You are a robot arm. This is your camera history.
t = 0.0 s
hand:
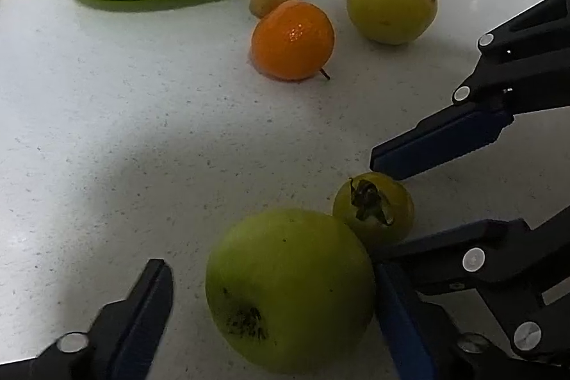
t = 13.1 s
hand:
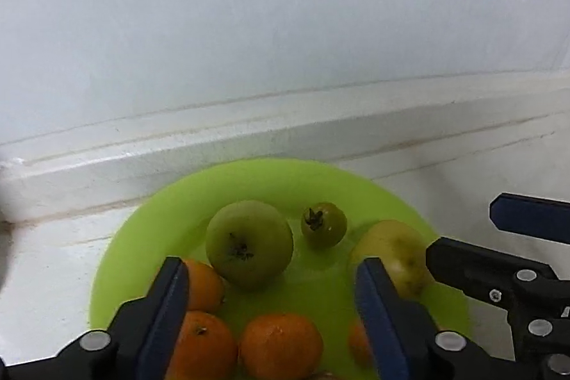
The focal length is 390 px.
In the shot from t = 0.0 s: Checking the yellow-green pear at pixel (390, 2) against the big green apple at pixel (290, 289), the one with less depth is the big green apple.
